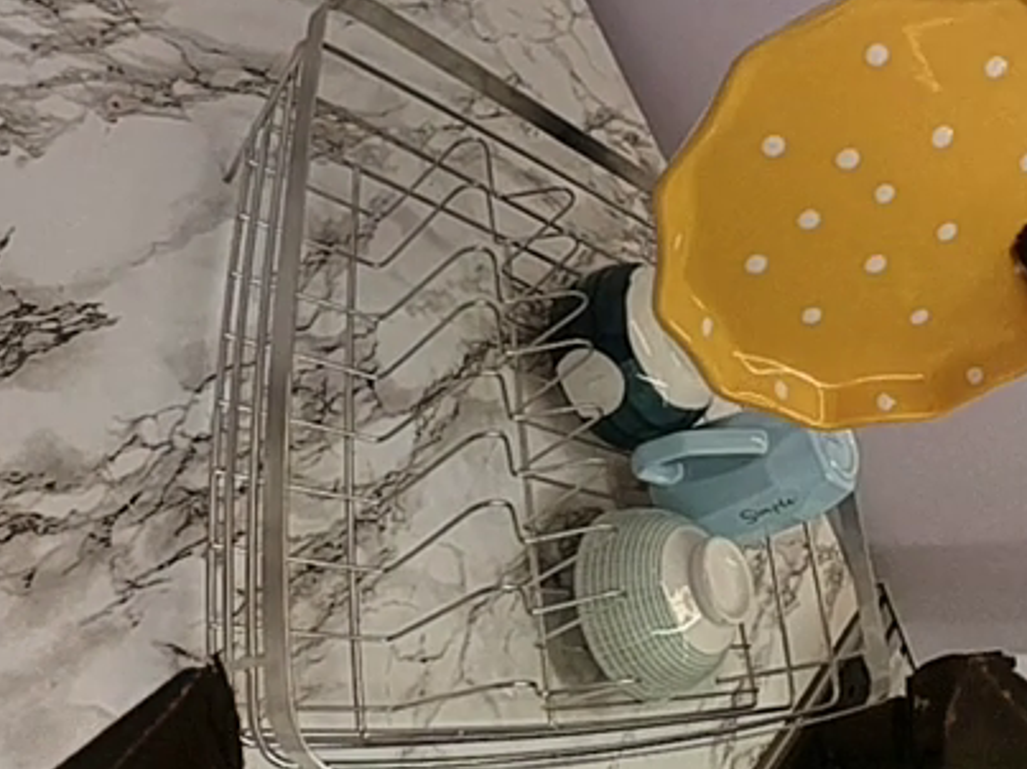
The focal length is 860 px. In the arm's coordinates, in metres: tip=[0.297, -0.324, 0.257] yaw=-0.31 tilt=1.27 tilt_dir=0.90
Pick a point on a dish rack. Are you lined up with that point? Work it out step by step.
Dish rack: pixel (409, 482)
Where the gripper would land if it went straight down: (44, 743)
Gap right in the picture: about 0.146 m
Gap up in the picture: about 0.159 m
Picture right, in the arm's axes = (cos(yaw), sin(yaw)) = (cos(-0.31), sin(-0.31)) = (0.952, -0.305)
Picture up, in the arm's axes = (-sin(yaw), cos(yaw)) = (0.305, 0.952)
Move = gap right * picture right + gap up * picture up = 0.146 * (0.952, -0.305) + 0.159 * (0.305, 0.952) = (0.187, 0.107) m
Goal = tip + move = (0.297, -0.324) + (0.187, 0.107) = (0.484, -0.217) m
Distance to move = sqrt(0.187^2 + 0.107^2) = 0.215 m
Lined up (within 0.02 m)? 0.215 >= 0.02, so no
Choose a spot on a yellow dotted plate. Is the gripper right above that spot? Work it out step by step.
Yellow dotted plate: pixel (847, 202)
Where the gripper would land if it went straight down: (44, 743)
Gap right in the picture: about 0.134 m
Gap up in the picture: about 0.178 m
Picture right, in the arm's axes = (cos(yaw), sin(yaw)) = (cos(-0.31), sin(-0.31)) = (0.952, -0.305)
Picture up, in the arm's axes = (-sin(yaw), cos(yaw)) = (0.305, 0.952)
Move = gap right * picture right + gap up * picture up = 0.134 * (0.952, -0.305) + 0.178 * (0.305, 0.952) = (0.182, 0.129) m
Goal = tip + move = (0.297, -0.324) + (0.182, 0.129) = (0.479, -0.195) m
Distance to move = sqrt(0.182^2 + 0.129^2) = 0.223 m
Lined up (within 0.02 m)? 0.223 >= 0.02, so no
